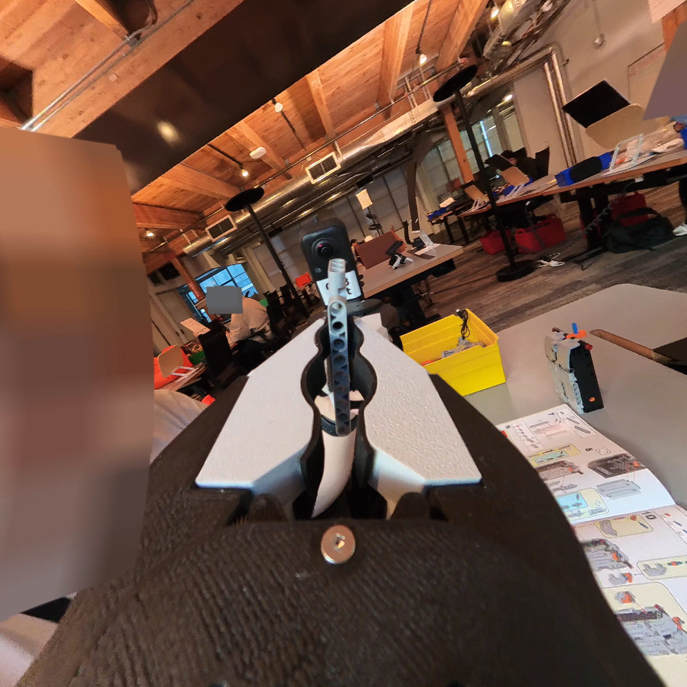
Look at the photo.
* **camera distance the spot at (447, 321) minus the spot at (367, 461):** 658 mm
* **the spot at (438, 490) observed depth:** 63 mm
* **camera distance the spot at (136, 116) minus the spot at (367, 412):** 2369 mm
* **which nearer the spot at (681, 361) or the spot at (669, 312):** The spot at (681, 361)
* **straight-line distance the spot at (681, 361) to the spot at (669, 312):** 172 mm
